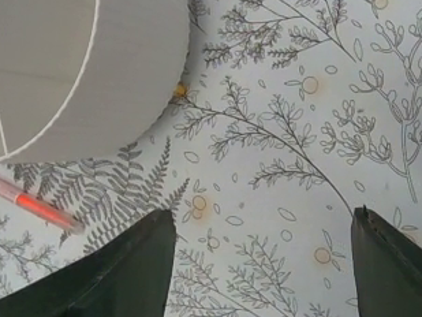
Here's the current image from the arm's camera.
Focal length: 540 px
camera depth of point (418, 26) (inches) = 9.9
3D dist point (17, 126) to point (221, 142) (inches) = 4.2
point (221, 142) compared to point (399, 189), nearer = point (399, 189)
distant one of point (71, 185), point (236, 244) = point (71, 185)
point (17, 126) range from camera (inches) = 10.2
3D distance between point (156, 74) and point (399, 189) (inches) = 5.3
point (156, 74) depth value (inches) = 10.8
